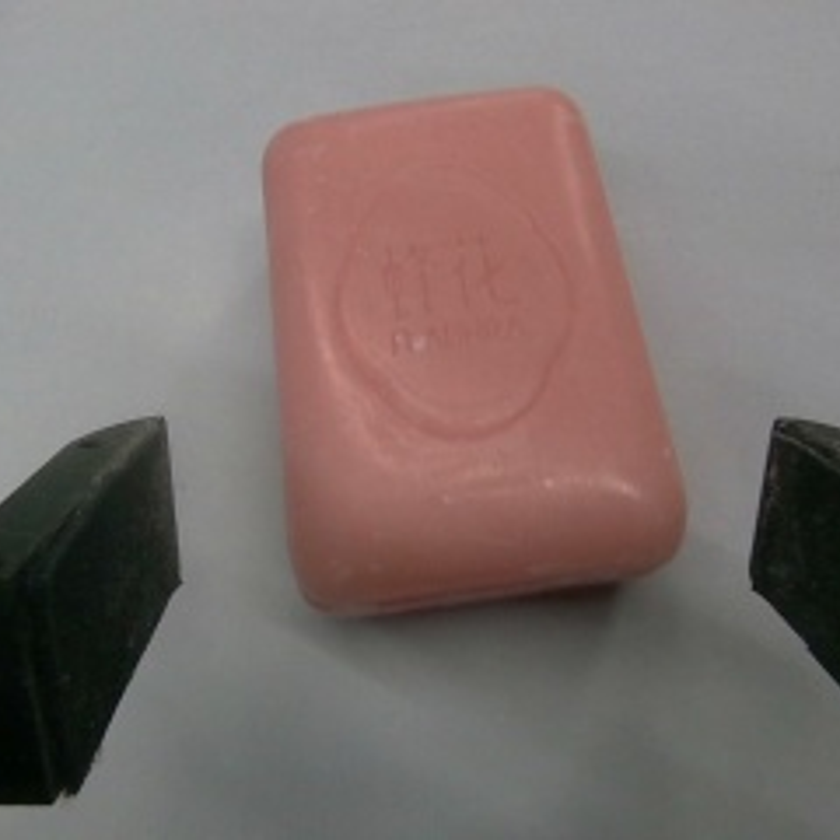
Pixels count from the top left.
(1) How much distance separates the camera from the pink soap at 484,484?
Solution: 0.096 meters.
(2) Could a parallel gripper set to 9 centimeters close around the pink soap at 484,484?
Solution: Yes
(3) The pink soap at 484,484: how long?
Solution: My estimate is 0.074 meters.
